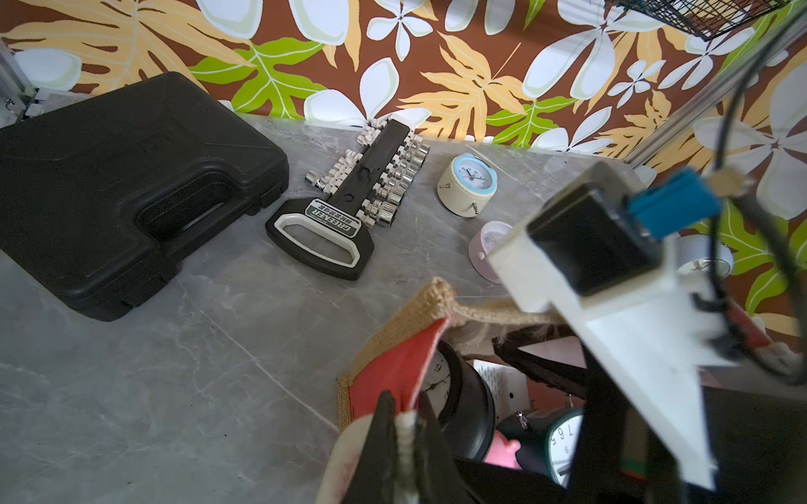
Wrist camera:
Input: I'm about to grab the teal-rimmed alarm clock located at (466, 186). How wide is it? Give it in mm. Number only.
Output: 78
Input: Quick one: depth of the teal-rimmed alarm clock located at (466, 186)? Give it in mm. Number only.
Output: 420
